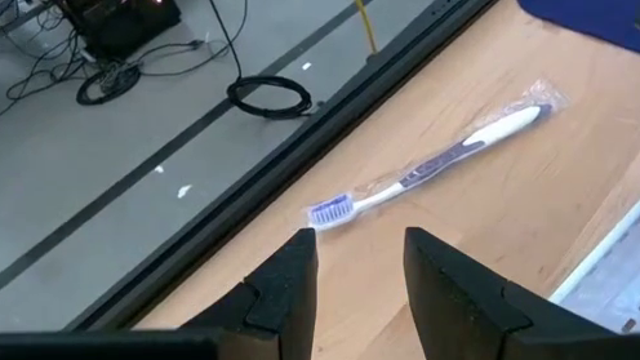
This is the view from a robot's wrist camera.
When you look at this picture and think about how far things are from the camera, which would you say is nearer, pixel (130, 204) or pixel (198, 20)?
pixel (130, 204)
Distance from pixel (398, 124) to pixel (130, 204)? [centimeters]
around 141.0cm
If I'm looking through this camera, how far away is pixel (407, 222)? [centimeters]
around 25.6cm
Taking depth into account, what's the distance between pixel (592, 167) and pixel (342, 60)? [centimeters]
around 154.4cm
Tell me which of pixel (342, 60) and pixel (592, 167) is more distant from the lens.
pixel (342, 60)
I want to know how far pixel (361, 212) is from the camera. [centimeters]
around 26.7cm
